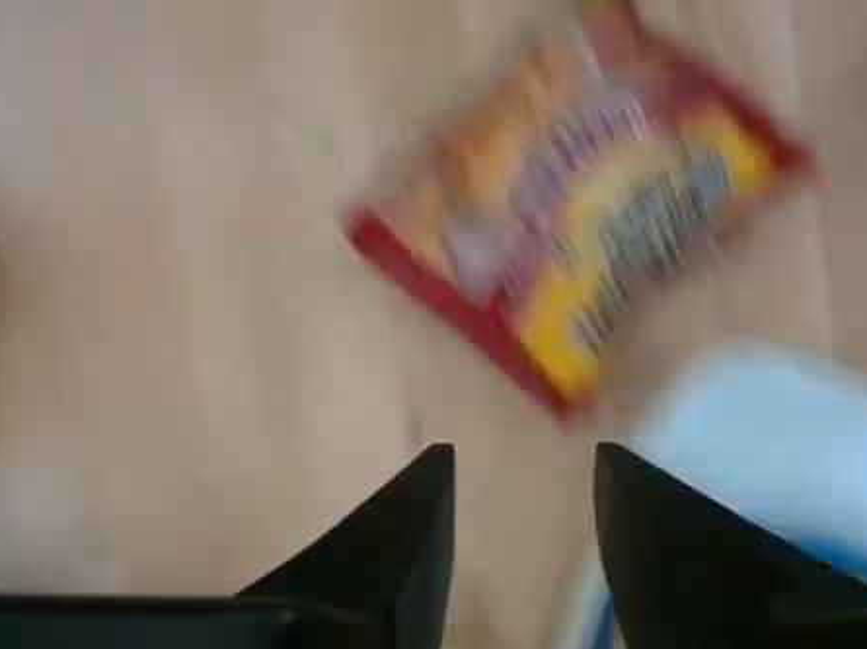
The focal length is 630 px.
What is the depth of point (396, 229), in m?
0.255
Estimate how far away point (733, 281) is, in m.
0.275
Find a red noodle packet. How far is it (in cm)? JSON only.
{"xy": [585, 186], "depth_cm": 24.1}
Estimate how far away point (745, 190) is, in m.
0.255
